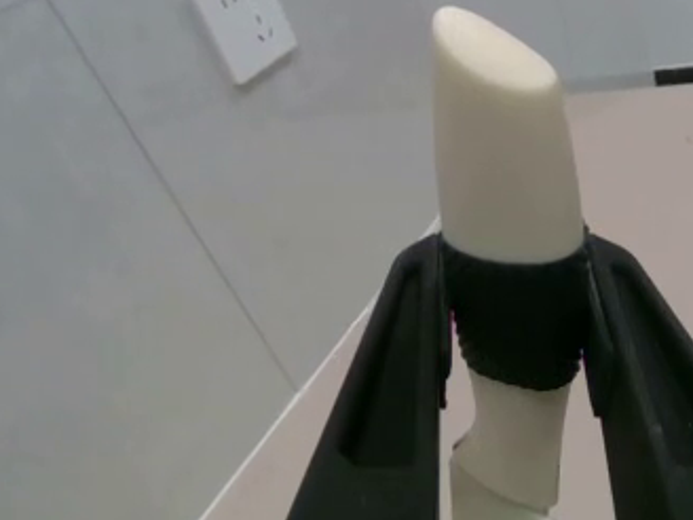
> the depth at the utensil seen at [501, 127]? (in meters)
0.088 meters
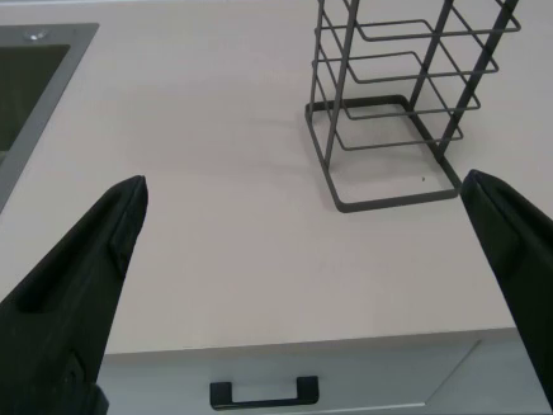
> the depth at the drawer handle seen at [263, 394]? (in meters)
0.367 meters
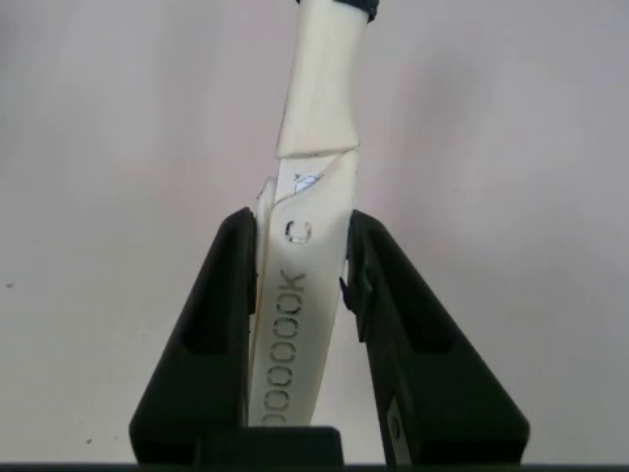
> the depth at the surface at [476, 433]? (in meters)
0.066 meters
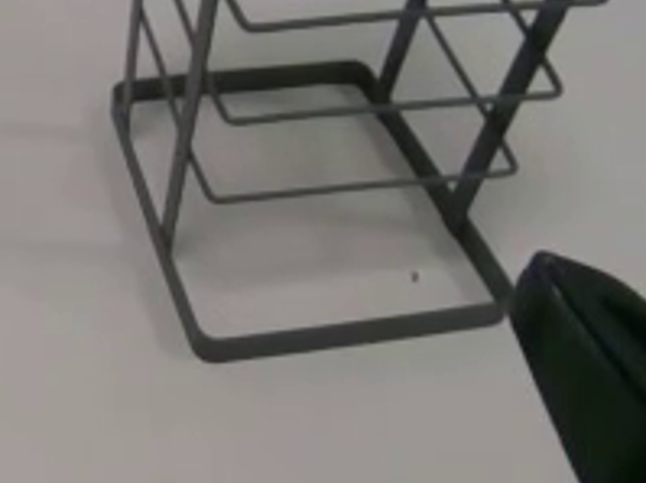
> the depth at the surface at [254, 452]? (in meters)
0.330 meters
